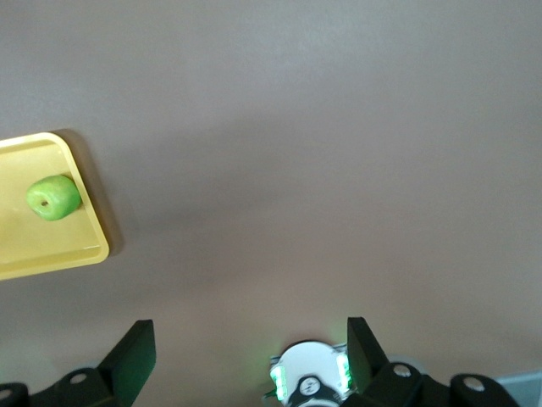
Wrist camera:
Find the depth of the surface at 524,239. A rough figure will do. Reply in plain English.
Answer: It's about 68 cm away.
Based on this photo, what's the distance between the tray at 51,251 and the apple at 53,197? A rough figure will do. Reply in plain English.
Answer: Close to 17 cm.
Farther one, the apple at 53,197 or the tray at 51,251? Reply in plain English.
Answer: The tray is further.
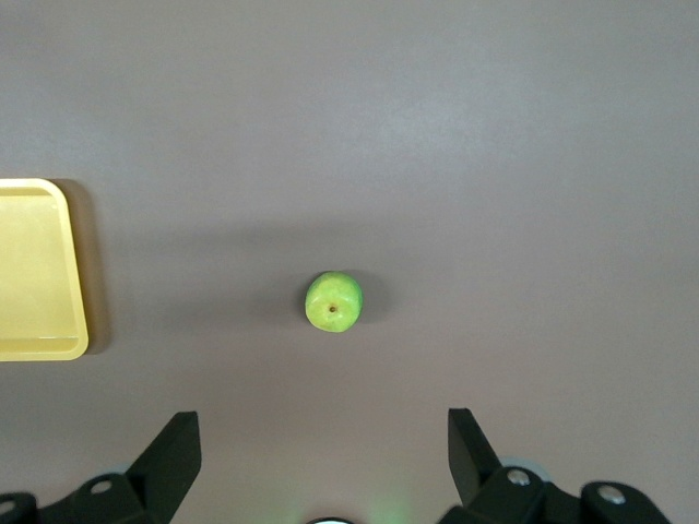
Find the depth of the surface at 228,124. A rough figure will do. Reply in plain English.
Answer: It's about 57 cm away.
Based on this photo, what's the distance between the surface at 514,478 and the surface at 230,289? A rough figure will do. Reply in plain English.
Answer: Close to 56 cm.
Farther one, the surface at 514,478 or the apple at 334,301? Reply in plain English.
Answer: The apple at 334,301 is further.
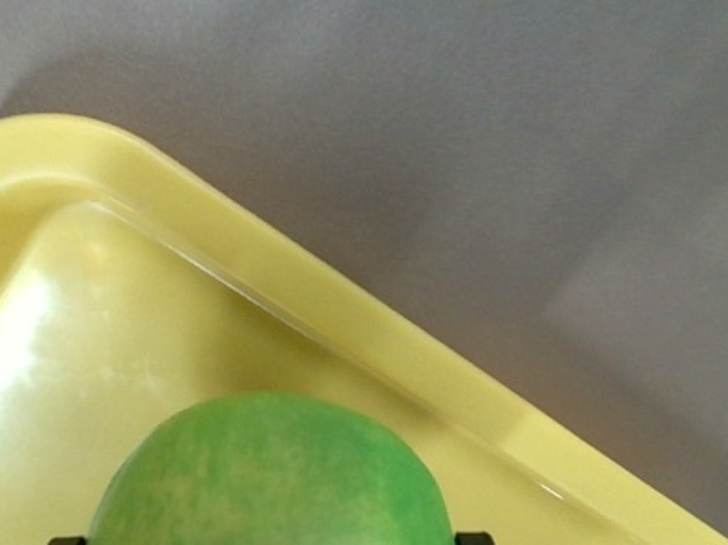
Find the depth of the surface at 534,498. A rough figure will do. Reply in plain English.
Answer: It's about 23 cm away.
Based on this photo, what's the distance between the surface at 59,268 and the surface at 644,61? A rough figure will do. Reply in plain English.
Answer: Close to 16 cm.
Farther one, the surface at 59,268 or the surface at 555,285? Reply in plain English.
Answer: The surface at 555,285 is further.
